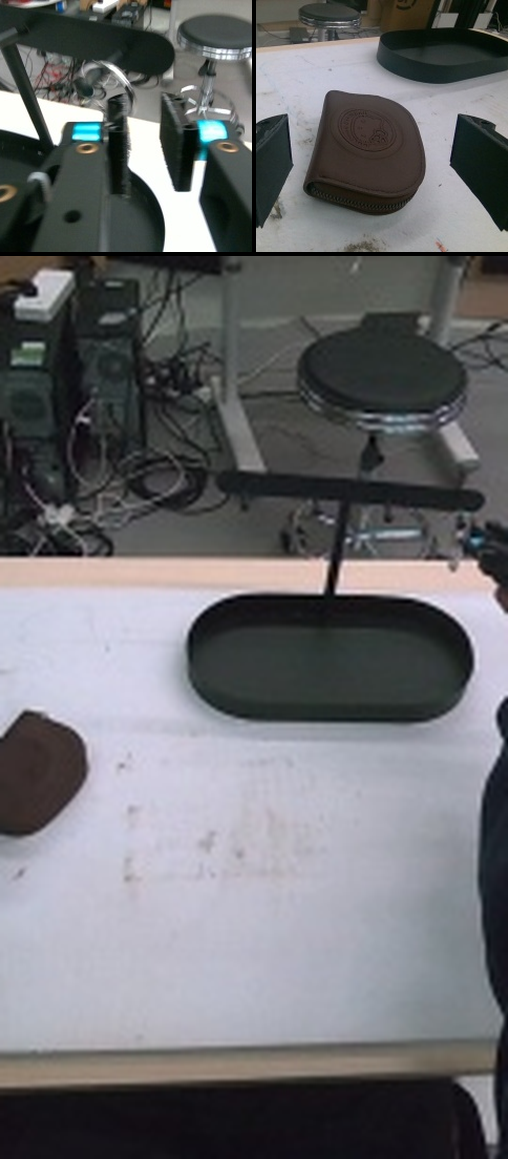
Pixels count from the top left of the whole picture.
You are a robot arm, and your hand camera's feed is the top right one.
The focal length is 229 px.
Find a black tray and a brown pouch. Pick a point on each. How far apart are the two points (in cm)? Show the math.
Black tray: at (444, 51), depth ≈ 46.5 cm
Brown pouch: at (365, 152), depth ≈ 16.8 cm
Offset across the image ≈ 24.8 cm
Depth offset = 46.5 - 16.8 = 29.7 cm
Straight-line distance = √(offset across the image² + depth offset²) = √(24.8² + 29.7²) = 38.7 cm
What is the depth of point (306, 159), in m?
0.200
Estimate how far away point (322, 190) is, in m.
0.153
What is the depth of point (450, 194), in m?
0.186
